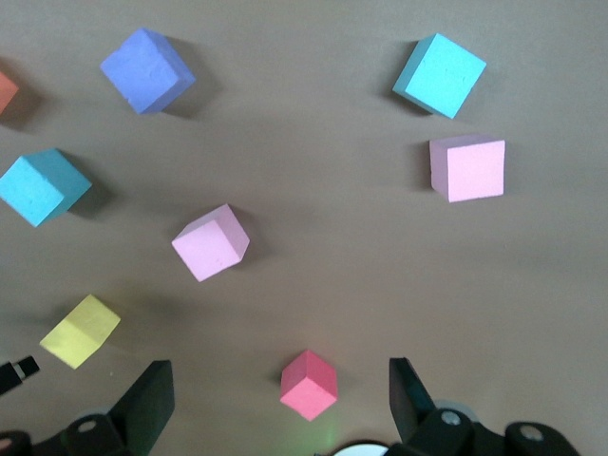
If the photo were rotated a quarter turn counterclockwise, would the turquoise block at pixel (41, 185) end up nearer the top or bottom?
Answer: bottom
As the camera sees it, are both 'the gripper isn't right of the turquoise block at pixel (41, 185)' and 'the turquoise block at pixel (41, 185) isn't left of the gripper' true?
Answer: no
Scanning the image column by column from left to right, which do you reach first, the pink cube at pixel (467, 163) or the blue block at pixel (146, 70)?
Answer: the blue block
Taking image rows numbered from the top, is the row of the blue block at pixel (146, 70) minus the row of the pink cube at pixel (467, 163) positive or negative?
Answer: negative
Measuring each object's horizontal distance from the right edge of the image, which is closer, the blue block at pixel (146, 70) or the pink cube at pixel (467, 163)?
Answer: the pink cube
